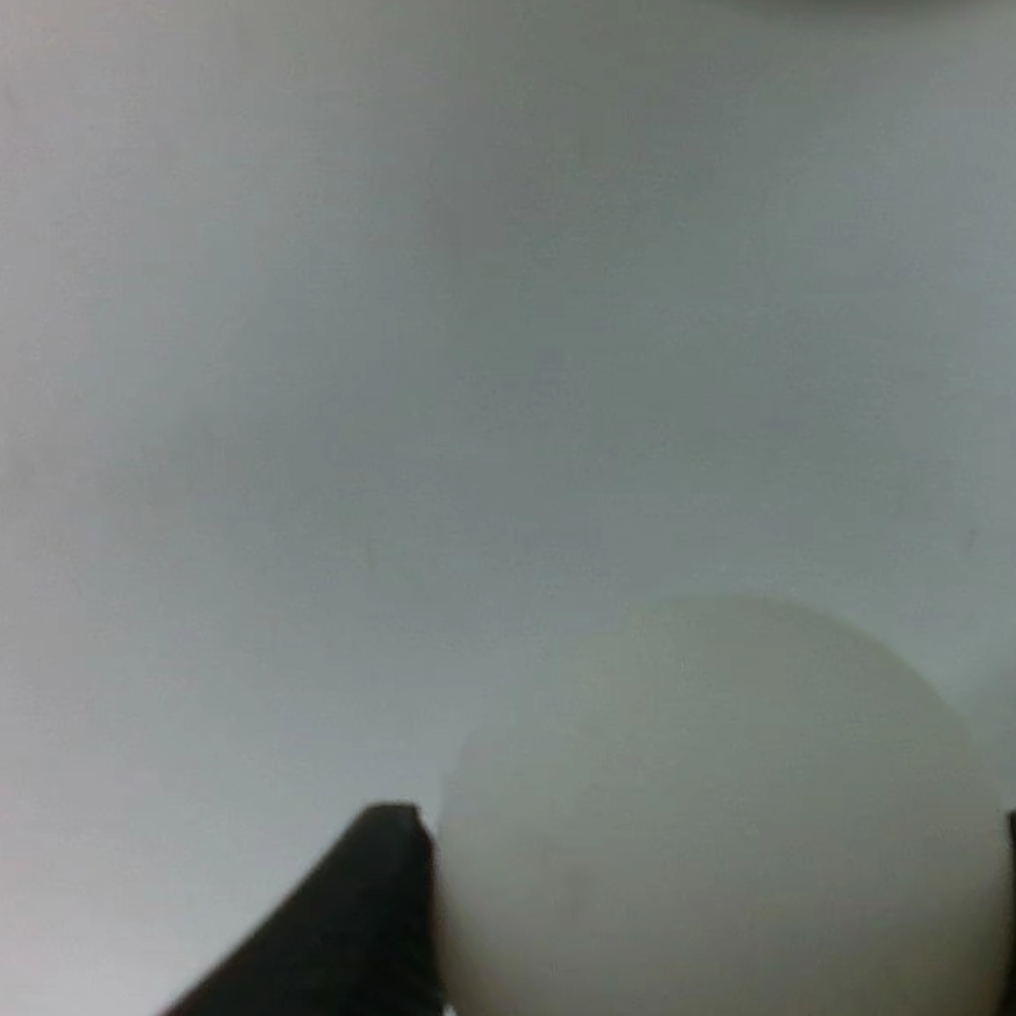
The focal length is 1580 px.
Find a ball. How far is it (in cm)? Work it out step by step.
Location: (724, 894)
Edge pixels: (437, 872), (1011, 872)
Span in pixels = 1011 - 437 = 574 px
Actual span ≈ 3.8 cm
Depth = focal length * actual span / span in pixels = 1580 * 3.8 / 574 = 10.5 cm
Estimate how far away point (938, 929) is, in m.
0.102
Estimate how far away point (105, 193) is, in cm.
17.5
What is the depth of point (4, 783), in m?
0.177
